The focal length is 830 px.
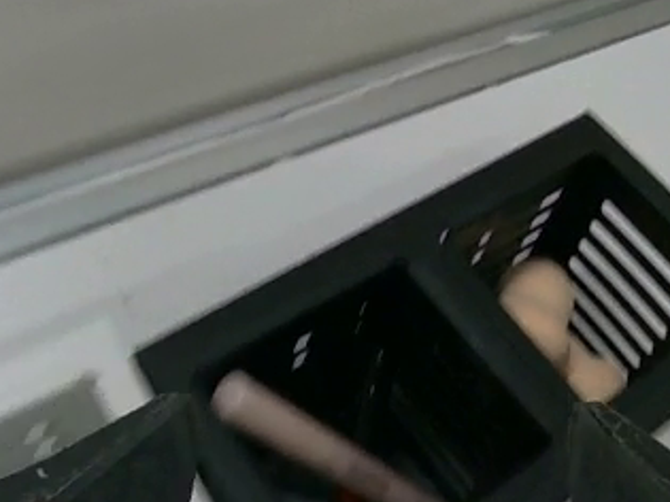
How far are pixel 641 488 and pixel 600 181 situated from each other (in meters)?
0.218

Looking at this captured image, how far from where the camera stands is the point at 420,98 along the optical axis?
49.2cm

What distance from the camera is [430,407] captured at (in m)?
0.286

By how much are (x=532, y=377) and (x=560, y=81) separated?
0.304 meters

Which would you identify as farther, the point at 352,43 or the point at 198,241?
the point at 352,43

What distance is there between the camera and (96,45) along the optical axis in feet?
1.322

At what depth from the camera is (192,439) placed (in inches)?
5.99

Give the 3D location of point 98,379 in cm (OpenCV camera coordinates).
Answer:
(-6.4, 3.5, 23.1)

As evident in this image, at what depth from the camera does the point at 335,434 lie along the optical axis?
0.867 feet

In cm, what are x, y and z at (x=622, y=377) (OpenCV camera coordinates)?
(11.6, 5.1, 32.5)

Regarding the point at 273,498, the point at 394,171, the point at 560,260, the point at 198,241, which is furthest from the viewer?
the point at 394,171

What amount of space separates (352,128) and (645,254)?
20.4 centimetres

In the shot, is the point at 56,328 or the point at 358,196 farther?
the point at 358,196

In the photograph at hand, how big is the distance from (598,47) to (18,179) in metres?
0.351

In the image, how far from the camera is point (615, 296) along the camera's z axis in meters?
0.322

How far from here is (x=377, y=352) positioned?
280 millimetres

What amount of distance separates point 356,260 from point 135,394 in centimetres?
7.7

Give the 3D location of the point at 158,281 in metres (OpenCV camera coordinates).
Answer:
(-0.082, 0.015, 0.398)

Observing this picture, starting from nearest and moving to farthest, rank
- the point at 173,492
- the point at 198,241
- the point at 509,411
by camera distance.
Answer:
1. the point at 173,492
2. the point at 509,411
3. the point at 198,241

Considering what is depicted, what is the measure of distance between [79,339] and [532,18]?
0.405 metres

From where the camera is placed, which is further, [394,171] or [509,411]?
[394,171]

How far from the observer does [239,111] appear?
0.478 meters

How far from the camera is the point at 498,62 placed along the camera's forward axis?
1.686ft
